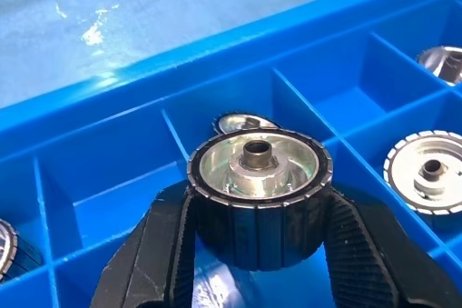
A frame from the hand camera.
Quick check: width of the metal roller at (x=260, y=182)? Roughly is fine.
approximately 3 centimeters
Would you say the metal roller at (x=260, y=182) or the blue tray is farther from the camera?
the blue tray
